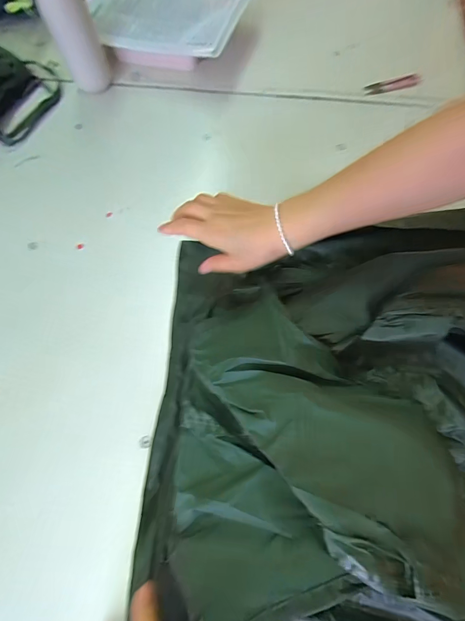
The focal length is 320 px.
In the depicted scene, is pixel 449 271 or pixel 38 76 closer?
pixel 449 271

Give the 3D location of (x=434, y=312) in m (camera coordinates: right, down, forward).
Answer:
(0.214, 0.004, 0.337)

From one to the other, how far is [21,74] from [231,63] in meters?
0.401

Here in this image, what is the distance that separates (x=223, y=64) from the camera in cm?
69.8

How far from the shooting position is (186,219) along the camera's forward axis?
0.361 metres

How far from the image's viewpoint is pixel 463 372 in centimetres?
35.4

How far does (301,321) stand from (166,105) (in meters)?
0.461

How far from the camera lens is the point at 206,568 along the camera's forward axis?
0.985 ft

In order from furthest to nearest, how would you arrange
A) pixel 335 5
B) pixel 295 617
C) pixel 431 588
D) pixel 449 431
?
pixel 335 5, pixel 449 431, pixel 295 617, pixel 431 588

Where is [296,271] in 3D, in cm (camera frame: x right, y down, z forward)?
(8.9, -5.2, 44.5)

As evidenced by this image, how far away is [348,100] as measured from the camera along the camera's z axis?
571mm

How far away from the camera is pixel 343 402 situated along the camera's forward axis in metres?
0.323

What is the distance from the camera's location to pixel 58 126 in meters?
0.572

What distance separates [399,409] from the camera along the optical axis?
32.8 cm

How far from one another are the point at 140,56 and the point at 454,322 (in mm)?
659

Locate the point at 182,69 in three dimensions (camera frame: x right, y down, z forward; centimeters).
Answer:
(-8.9, -43.3, 60.5)

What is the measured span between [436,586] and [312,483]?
0.104 metres

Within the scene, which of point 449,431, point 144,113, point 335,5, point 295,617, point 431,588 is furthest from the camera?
point 335,5

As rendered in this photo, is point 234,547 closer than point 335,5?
Yes

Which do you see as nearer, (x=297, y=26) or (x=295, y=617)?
(x=295, y=617)

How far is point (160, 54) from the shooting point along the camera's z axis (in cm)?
57.7

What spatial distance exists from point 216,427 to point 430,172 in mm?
312

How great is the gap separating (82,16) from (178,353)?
527 mm
